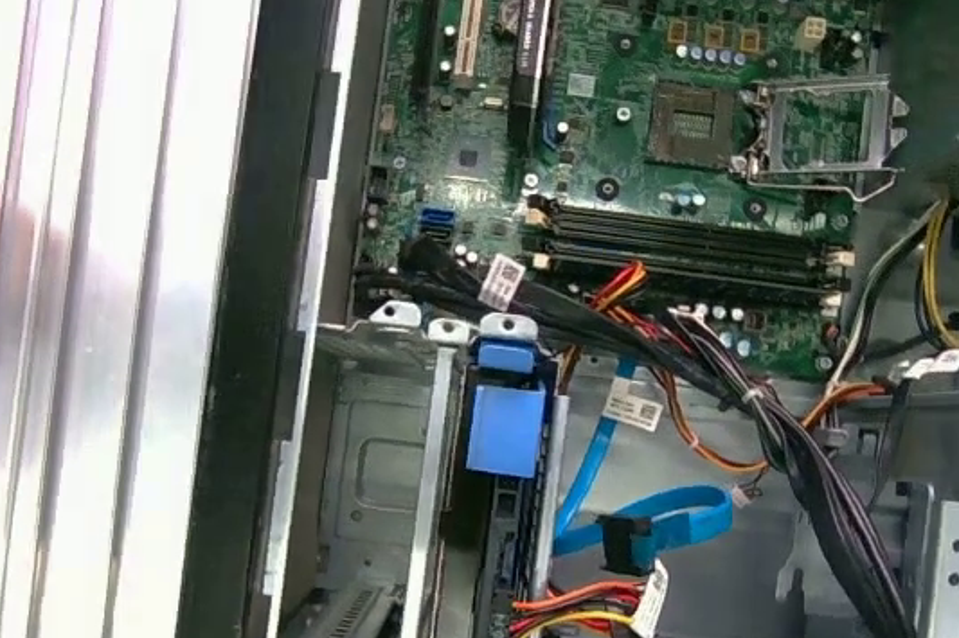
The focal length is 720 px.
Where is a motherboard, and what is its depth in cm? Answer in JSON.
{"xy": [585, 121], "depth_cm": 36.3}
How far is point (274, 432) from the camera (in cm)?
20.4
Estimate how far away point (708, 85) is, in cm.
36.3
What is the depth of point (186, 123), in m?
0.381
